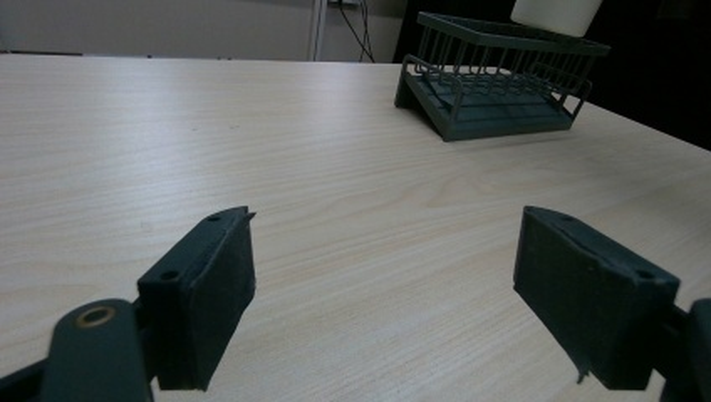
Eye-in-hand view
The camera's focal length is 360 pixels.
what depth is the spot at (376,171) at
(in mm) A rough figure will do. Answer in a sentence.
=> Measured from the camera, the spot at (376,171) is 317 mm away.
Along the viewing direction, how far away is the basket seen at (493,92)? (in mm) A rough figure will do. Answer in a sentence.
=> From the viewpoint of this photo, the basket seen at (493,92) is 459 mm away.
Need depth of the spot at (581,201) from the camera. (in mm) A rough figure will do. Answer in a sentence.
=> Seen from the camera, the spot at (581,201) lies at a depth of 345 mm.
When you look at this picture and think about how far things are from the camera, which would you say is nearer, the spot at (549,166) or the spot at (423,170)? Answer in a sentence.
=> For the spot at (549,166) versus the spot at (423,170), closer to the camera is the spot at (423,170).
